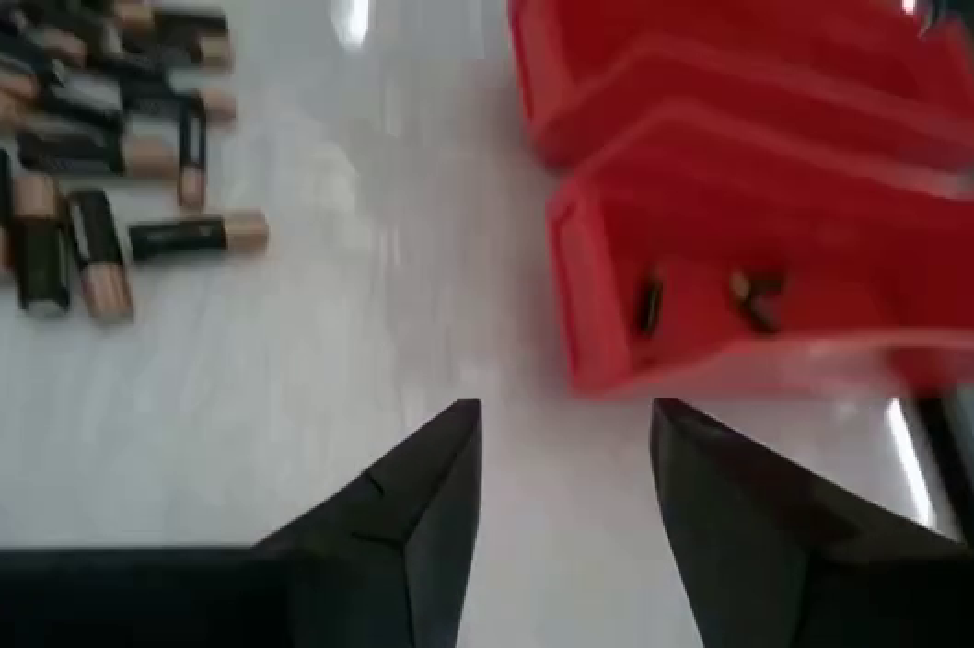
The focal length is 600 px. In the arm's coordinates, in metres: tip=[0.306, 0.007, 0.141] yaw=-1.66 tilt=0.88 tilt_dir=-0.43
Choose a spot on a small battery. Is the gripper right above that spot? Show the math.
Small battery: pixel (39, 231)
Spot straight below the gripper: (398, 527)
Error right in the image: about -0.136 m
Error up in the image: about 0.087 m
Image right, in the arm's axes = (cos(yaw), sin(yaw)) = (cos(-1.66), sin(-1.66)) = (-0.089, -0.996)
Image up, in the arm's axes = (-sin(yaw), cos(yaw)) = (0.996, -0.089)
Move = error right * image right + error up * image up = -0.136 * (-0.089, -0.996) + 0.087 * (0.996, -0.089) = (0.099, 0.128) m
Target = tip + move = (0.306, 0.007) + (0.099, 0.128) = (0.405, 0.135) m
Length of the move = sqrt(0.099^2 + 0.128^2) = 0.162 m
Lined up (within 0.02 m)? 0.162 >= 0.02, so no
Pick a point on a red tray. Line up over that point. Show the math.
Red tray: pixel (939, 297)
Spot straight below the gripper: (398, 527)
Error right in the image: about 0.331 m
Error up in the image: about 0.154 m
Image right, in the arm's axes = (cos(yaw), sin(yaw)) = (cos(-1.66), sin(-1.66)) = (-0.089, -0.996)
Image up, in the arm's axes = (-sin(yaw), cos(yaw)) = (0.996, -0.089)
Move = error right * image right + error up * image up = 0.331 * (-0.089, -0.996) + 0.154 * (0.996, -0.089) = (0.124, -0.343) m
Target = tip + move = (0.306, 0.007) + (0.124, -0.343) = (0.430, -0.336) m
Length of the move = sqrt(0.124^2 + (-0.343)^2) = 0.365 m
Lined up before the move (within 0.02 m)? 0.365 >= 0.02, so no
